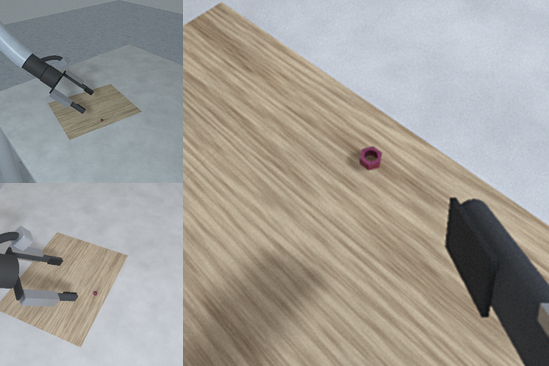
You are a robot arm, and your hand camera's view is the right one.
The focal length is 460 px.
### For this photo, is the nut located at 372,153 or point 543,47 closer to the camera?
nut located at 372,153

### Along the viewing direction, how far away is point 533,57 (centimetres)? Leave out the unit.
26.8

### Is point 241,318 farther from the camera than point 396,92, or is it the other way around?
point 396,92

### Estimate the real-world distance between the nut located at 372,153 and point 543,47. [centimetres] Leave out the unit.
12.3

